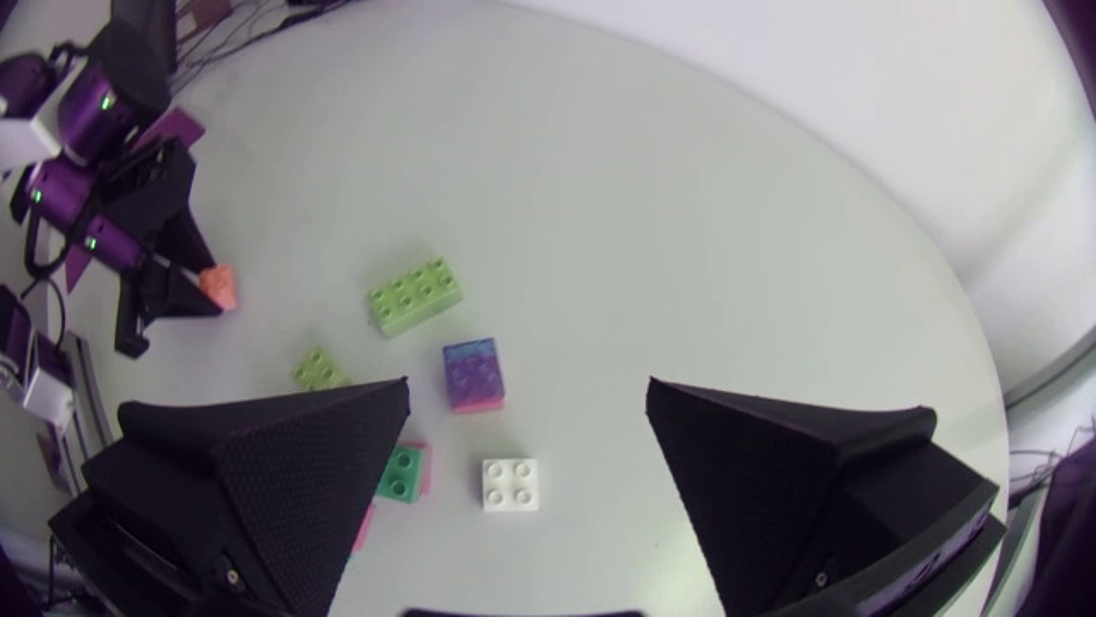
Weighing the long lime brick at (x=413, y=295) against the small white brick at (x=512, y=485) for camera distance, the nearer is the small white brick.
The estimated depth of the small lime brick at (x=317, y=367) from the camera is 22.9 cm.
A straight line from the small white brick at (x=512, y=485) to the long lime brick at (x=413, y=295) would be 14.2 cm long.
The real-world length of the long lime brick at (x=413, y=295) comes to approximately 6.4 cm.
